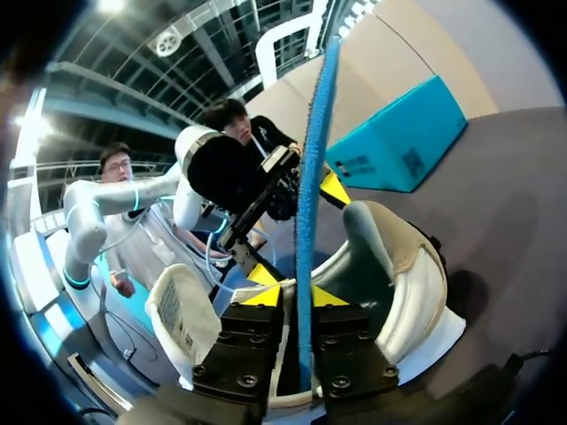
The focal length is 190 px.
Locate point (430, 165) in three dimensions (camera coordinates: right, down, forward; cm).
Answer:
(25.2, -9.9, 27.6)

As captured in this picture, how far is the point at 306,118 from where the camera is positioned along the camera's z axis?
71.02 inches

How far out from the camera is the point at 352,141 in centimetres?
34.6

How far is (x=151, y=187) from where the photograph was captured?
498 millimetres

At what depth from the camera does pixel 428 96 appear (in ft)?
0.820

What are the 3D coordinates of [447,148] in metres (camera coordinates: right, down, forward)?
(0.318, -0.146, 0.274)

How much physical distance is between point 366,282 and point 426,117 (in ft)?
1.126

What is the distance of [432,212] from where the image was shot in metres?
0.204

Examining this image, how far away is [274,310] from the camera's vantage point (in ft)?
0.268

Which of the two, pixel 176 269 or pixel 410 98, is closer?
pixel 176 269

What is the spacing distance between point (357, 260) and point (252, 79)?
5953 millimetres

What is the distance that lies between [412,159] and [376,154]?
6.7 cm

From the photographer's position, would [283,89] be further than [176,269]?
Yes

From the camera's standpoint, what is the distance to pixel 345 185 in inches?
24.31

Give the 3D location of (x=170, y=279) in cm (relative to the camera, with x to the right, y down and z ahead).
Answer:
(-7.9, 3.9, 9.4)

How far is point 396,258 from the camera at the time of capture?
3.12 inches

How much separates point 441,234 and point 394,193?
0.179 metres

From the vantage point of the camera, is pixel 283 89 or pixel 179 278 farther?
pixel 283 89

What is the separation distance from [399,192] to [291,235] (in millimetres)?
394

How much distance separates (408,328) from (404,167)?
0.925 ft

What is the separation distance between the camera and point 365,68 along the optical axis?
1.545m

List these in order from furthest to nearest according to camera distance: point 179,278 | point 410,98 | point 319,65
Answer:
point 319,65
point 410,98
point 179,278

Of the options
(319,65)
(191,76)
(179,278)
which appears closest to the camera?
(179,278)
